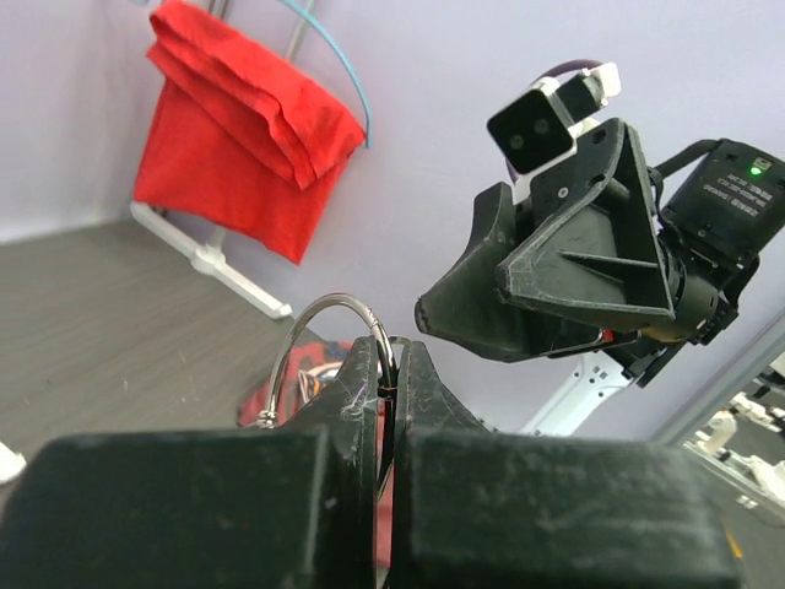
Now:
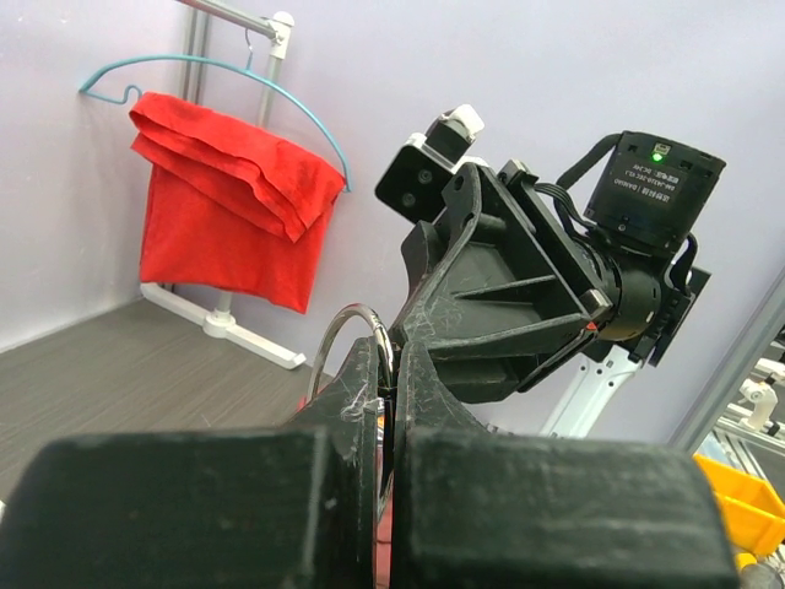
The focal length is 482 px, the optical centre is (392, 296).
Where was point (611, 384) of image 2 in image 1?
[601, 395]
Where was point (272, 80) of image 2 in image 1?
[309, 11]
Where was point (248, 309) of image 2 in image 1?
[240, 250]
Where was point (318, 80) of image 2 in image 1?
[356, 22]
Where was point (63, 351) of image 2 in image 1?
[40, 259]
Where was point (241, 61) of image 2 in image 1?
out of view
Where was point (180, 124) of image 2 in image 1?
[203, 40]
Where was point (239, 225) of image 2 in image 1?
[247, 161]
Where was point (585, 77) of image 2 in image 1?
[634, 76]
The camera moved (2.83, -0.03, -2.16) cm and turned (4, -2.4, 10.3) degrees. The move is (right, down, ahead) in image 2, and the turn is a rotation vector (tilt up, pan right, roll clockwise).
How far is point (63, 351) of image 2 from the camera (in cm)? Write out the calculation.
In image 1: (40, 259)
Lens distortion: small
Without the rotation = (40, 259) rotated by (-4, 2.4, -10.3) degrees = (72, 353)
Disparity in x = 72 - 63 = 9 px, too small to triangulate
Depth by eye ≈ 74.6 cm
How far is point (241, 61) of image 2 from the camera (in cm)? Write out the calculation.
In image 1: out of view, so can't triangulate
Depth by eye ≈ 82.1 cm
